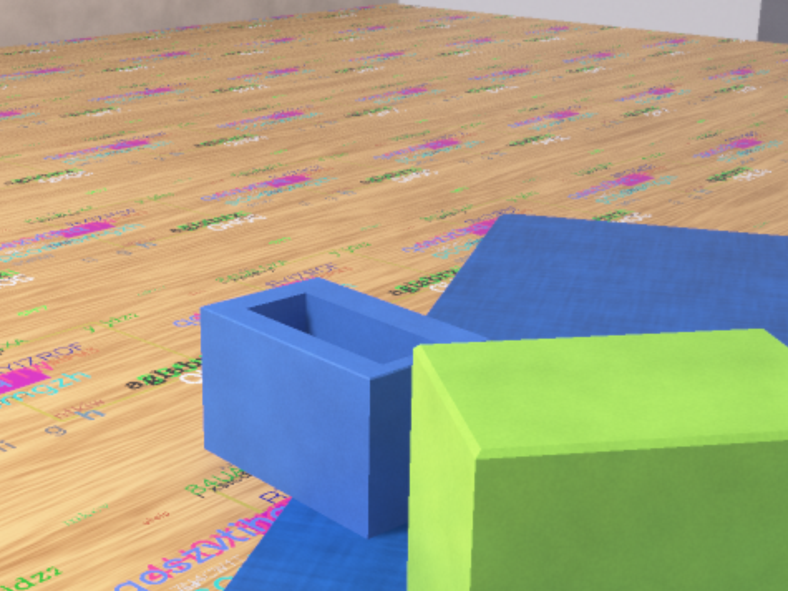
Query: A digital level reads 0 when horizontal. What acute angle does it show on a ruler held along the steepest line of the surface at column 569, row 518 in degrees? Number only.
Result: 90
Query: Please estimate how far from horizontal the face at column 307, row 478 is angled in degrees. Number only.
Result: 90
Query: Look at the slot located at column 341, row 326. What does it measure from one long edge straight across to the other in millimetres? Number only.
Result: 25
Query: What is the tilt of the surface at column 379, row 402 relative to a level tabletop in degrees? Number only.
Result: 90
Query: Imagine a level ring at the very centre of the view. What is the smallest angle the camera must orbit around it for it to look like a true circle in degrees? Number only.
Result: 72
